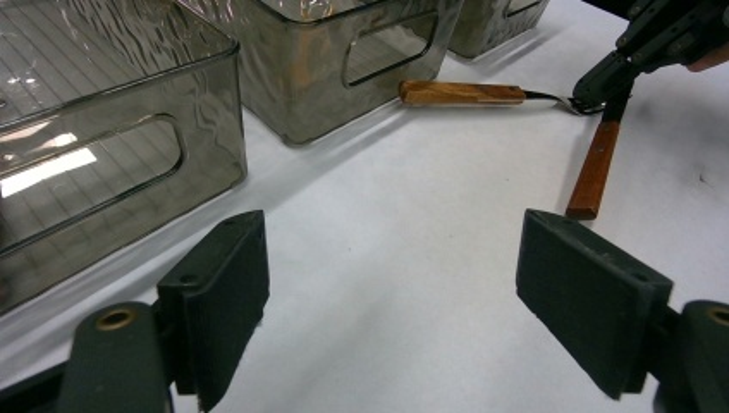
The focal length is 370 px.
Operator: Taking depth into account, what's the distance between the knife handle at 595,169 and the fork at 461,93?
Robot: Best guess: 10.2 cm.
Operator: What's the camera's distance to the fork at 461,93?
Robot: The fork at 461,93 sits about 26.9 cm away.
Operator: How far back is the knife handle at 595,169 relative to the point at 28,169, as seen by the camera?
Robot: Looks like 12.5 cm.
